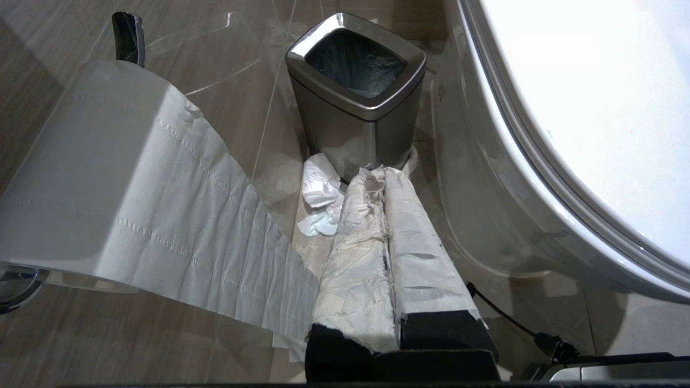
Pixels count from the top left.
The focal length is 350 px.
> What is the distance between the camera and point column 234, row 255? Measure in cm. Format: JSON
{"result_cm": 26.1}
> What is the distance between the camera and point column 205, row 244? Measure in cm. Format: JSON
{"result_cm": 21.9}
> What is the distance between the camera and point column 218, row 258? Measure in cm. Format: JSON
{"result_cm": 23.5}
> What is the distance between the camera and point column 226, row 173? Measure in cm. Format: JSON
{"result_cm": 24.4}
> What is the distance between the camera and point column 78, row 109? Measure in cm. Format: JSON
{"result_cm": 15.6}
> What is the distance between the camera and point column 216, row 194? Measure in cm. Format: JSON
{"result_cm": 23.0}
